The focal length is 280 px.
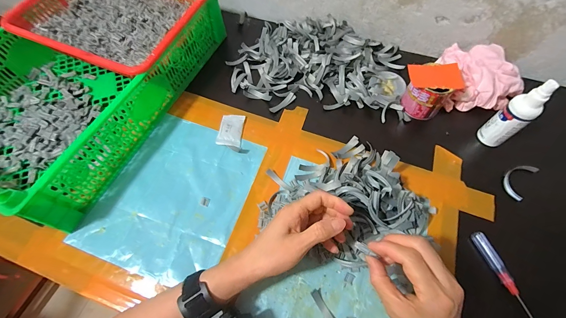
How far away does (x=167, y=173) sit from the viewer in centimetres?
44.0

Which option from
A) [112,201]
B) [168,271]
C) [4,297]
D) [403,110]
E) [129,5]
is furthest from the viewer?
[4,297]

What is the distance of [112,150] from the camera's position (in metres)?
0.428

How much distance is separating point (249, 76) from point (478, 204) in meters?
0.442

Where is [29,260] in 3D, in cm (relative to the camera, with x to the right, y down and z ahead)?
(-34.4, 13.7, 37.3)

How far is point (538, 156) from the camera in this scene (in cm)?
59.4

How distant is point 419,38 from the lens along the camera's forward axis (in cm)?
54.0

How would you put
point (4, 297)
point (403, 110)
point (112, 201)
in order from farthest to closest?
point (4, 297) > point (403, 110) > point (112, 201)

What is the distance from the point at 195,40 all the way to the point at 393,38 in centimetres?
39.0

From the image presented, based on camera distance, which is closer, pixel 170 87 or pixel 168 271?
pixel 168 271

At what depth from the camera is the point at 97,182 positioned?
0.422 meters

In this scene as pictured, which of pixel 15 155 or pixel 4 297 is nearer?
pixel 15 155

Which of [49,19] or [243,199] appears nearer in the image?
[243,199]

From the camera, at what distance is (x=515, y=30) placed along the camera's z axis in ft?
1.556

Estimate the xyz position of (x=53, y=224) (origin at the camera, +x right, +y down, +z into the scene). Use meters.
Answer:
(-0.304, 0.087, 0.363)

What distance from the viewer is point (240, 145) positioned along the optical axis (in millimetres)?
459

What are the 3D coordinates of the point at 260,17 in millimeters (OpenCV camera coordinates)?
(-52, -323, 629)

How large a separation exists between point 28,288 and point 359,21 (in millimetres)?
1286

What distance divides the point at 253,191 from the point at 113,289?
0.224 meters

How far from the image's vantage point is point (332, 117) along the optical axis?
49.8 centimetres

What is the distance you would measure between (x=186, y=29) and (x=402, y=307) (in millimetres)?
510

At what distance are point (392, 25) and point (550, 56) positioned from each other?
0.275 meters

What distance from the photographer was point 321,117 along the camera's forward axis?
496mm
